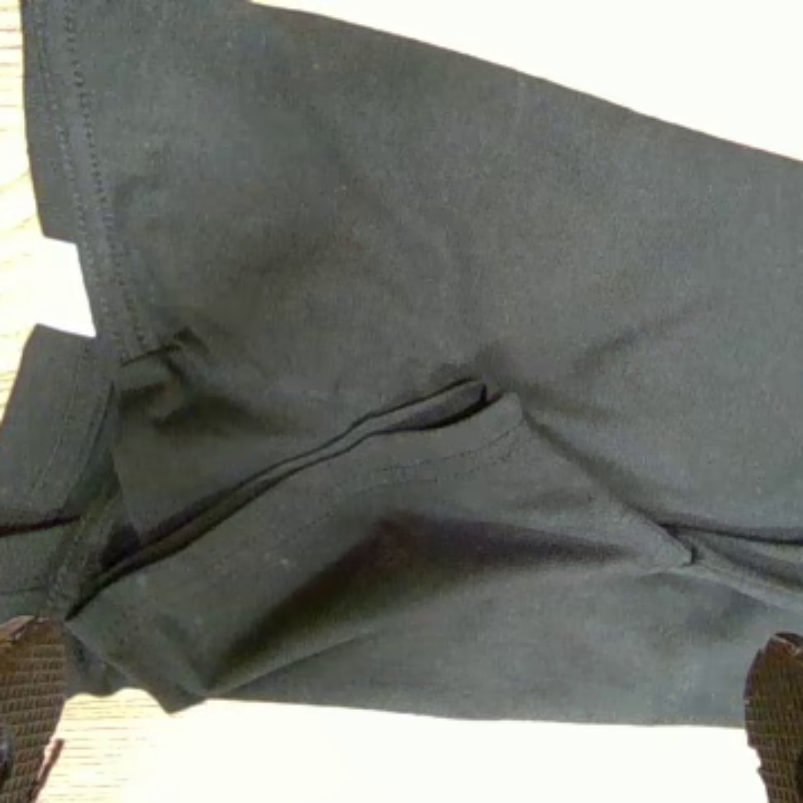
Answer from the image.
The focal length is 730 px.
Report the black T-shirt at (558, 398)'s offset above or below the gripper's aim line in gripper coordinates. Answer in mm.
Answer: Shift 34mm down.
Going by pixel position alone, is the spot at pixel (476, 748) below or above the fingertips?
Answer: The spot at pixel (476, 748) appears below the fingertips in the photo.
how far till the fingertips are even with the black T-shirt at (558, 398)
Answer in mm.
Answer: Roughly 151mm ahead of the tips.
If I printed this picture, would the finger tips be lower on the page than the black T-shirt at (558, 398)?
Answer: Yes.
